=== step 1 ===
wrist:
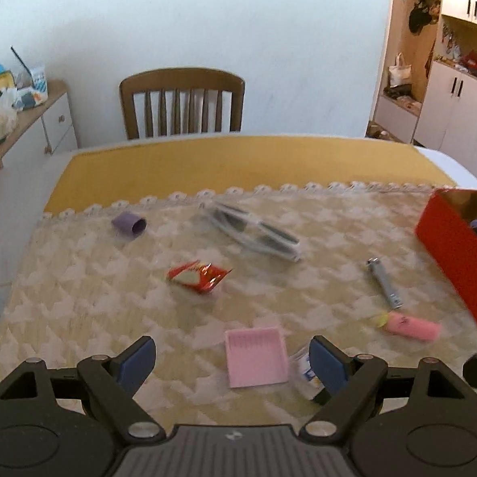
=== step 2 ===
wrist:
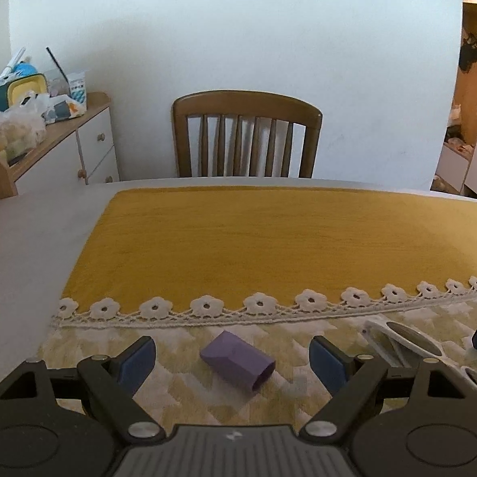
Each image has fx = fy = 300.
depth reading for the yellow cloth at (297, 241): 24.8 centimeters
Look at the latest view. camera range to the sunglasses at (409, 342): 15.1 centimeters
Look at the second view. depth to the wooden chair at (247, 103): 77.3 centimeters
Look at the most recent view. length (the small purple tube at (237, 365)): 3.7 centimeters
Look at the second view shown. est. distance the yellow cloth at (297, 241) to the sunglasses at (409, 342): 12.7 centimeters
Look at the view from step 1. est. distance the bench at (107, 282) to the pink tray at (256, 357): 14.6 centimeters
